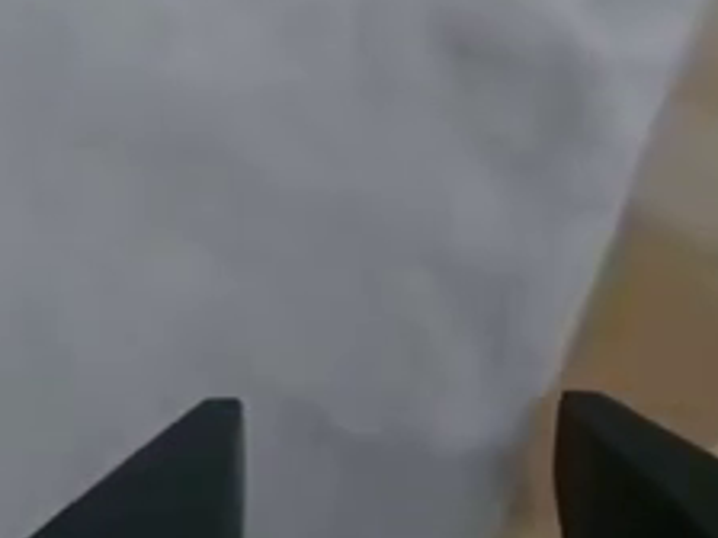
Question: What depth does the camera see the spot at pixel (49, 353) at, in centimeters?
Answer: 11.7 centimeters

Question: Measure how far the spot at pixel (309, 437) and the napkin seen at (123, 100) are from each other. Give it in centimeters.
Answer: 4.5 centimeters

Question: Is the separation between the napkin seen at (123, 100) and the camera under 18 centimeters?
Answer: Yes

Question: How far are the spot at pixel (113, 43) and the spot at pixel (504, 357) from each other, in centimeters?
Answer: 5.7 centimeters

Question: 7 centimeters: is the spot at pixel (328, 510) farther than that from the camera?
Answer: Yes

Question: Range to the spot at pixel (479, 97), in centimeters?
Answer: 11.9 centimeters

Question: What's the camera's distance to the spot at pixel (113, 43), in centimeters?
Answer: 11.5 centimeters

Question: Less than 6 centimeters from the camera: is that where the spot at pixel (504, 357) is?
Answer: No

